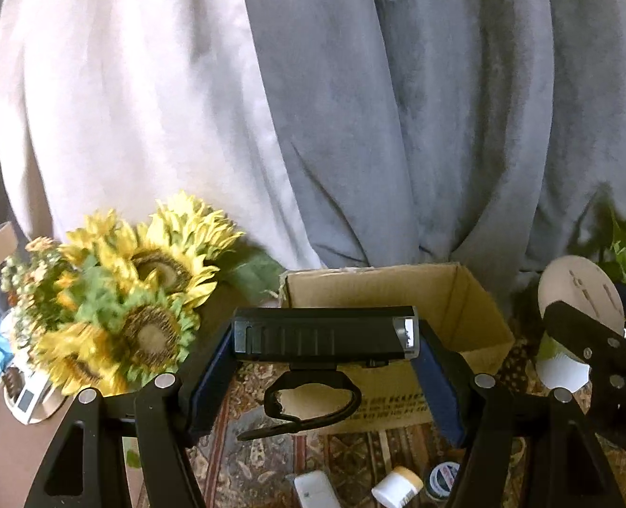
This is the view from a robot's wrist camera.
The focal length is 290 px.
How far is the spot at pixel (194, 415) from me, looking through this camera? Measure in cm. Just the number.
6.4
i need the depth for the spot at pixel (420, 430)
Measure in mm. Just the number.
289
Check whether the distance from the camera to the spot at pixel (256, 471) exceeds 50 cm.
no
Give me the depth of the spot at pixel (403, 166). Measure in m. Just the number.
0.272
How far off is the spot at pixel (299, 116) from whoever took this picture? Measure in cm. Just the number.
28.7
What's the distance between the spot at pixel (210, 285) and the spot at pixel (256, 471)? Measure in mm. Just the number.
224
